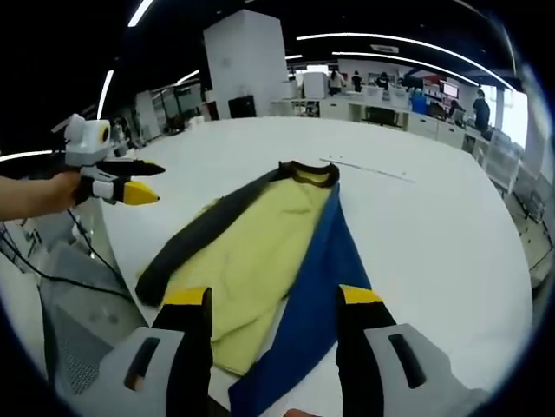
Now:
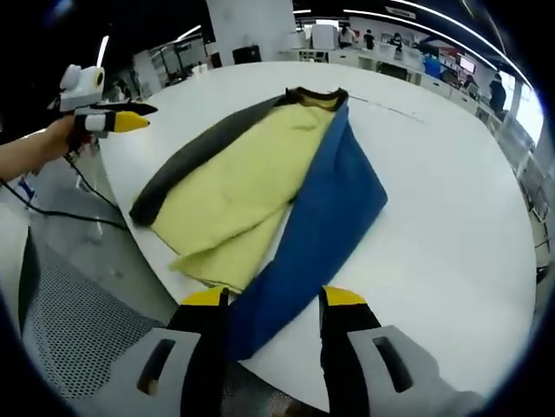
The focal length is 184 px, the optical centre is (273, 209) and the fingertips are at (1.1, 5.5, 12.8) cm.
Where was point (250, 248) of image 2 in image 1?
[250, 341]
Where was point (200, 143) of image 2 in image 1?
[200, 226]
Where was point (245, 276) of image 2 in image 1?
[247, 364]
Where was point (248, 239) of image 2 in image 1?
[248, 332]
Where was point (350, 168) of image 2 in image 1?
[339, 260]
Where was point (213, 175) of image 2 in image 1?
[214, 262]
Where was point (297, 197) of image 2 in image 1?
[290, 296]
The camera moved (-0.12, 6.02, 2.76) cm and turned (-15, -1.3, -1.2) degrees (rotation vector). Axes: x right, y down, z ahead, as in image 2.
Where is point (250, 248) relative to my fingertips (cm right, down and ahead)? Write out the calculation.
In image 1: (250, 341)
Lens distortion: too large to triangulate
Estimated depth: about 17.2 cm
Right of the camera: about -2.2 cm
Down from the camera: about 3.8 cm
From the fingertips = (right, down, depth) - fingertips = (-2.2, 3.8, 17.2) - (1.1, 5.5, 12.8) = (-3.3, -1.7, 4.4) cm
Between the fingers? no
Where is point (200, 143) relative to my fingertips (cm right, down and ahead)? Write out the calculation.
In image 1: (200, 226)
Lens distortion: too large to triangulate
Estimated depth: about 28.3 cm
Right of the camera: about -12.4 cm
Down from the camera: about -11.2 cm
From the fingertips = (right, down, depth) - fingertips = (-12.4, -11.2, 28.3) - (1.1, 5.5, 12.8) = (-13.5, -16.7, 15.5) cm
Between the fingers? no
